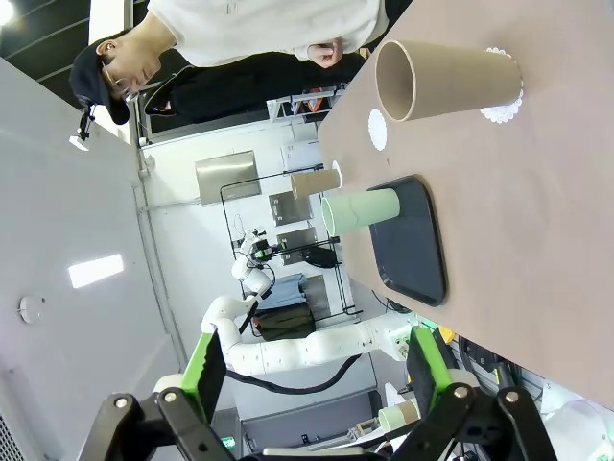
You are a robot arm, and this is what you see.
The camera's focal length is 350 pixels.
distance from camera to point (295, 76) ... 8 feet
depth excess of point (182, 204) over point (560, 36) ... 13 feet
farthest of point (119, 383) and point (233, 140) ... point (233, 140)
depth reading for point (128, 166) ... 13 feet
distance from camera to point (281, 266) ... 15 feet
